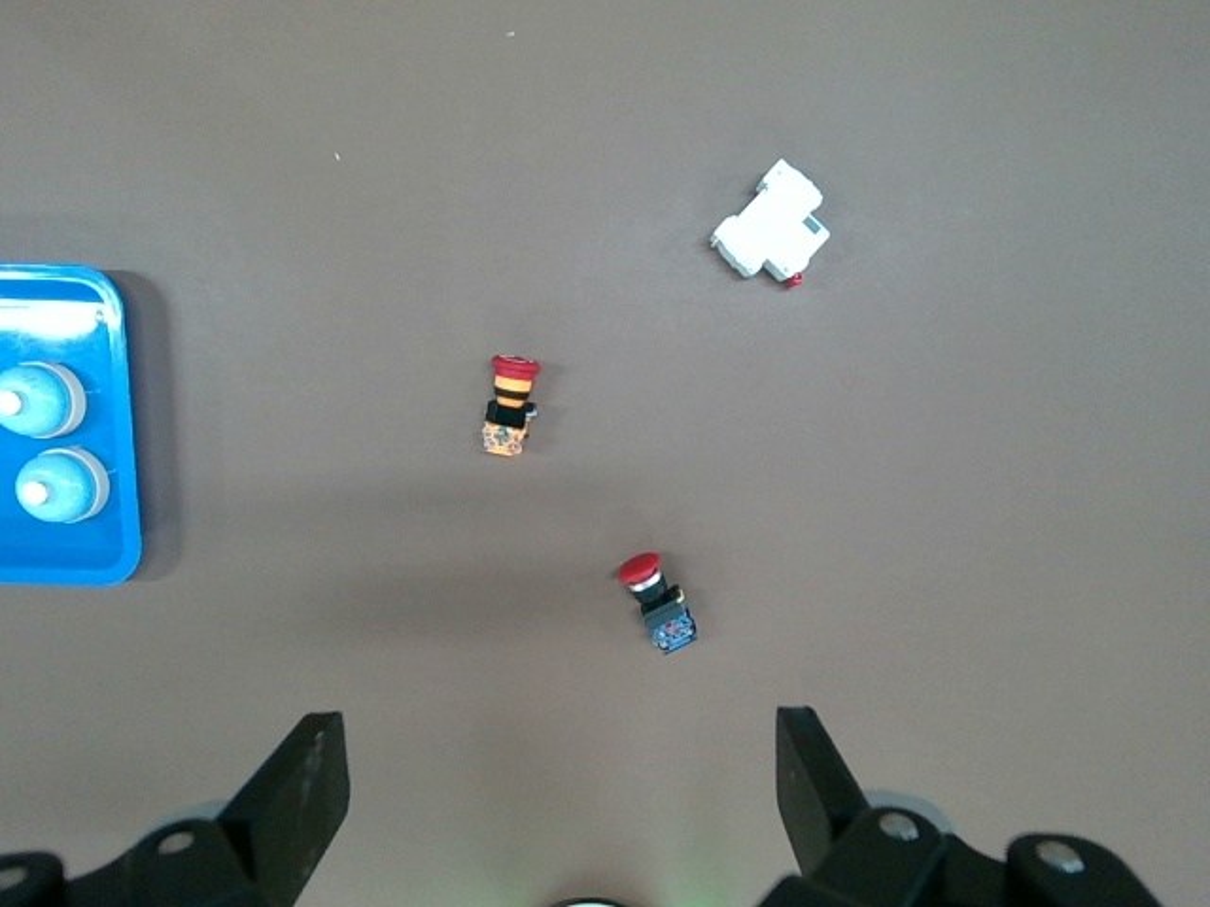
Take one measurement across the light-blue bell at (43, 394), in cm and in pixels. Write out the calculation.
True size ≈ 6.0 cm
Edge pixels: (43, 363), (43, 437)
Size in the image = 437 - 363 = 74 px
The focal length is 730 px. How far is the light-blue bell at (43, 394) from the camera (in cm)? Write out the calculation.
Depth = focal length × true size / size in the image = 730 × 6.0 / 74 = 59.2 cm
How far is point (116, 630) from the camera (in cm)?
64.7
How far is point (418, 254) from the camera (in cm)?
58.9
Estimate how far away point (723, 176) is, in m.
0.57
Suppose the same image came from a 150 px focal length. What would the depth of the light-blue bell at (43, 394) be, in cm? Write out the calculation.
Depth = focal length × true size / size in the image = 150 × 6.0 / 74 = 12.2 cm
